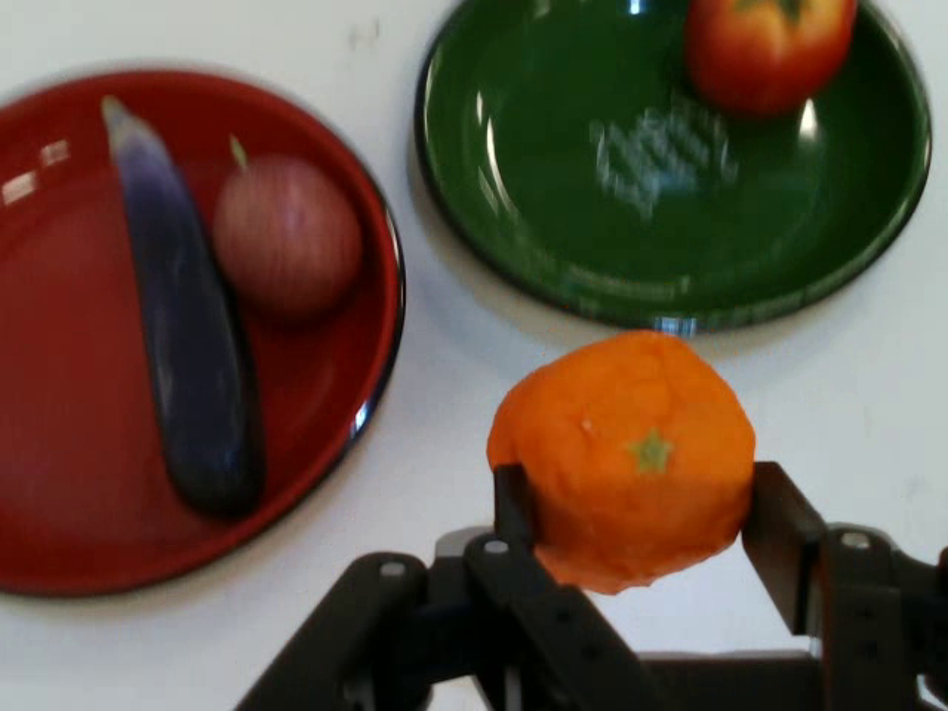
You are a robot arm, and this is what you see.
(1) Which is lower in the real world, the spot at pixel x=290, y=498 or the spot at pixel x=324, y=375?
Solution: the spot at pixel x=324, y=375
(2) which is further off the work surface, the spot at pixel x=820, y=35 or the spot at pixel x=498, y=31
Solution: the spot at pixel x=820, y=35
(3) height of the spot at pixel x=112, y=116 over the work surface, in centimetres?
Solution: approx. 3.2 centimetres
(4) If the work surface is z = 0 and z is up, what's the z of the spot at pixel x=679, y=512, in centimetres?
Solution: approx. 19.8 centimetres
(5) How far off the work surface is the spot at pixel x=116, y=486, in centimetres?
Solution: approx. 0.0 centimetres
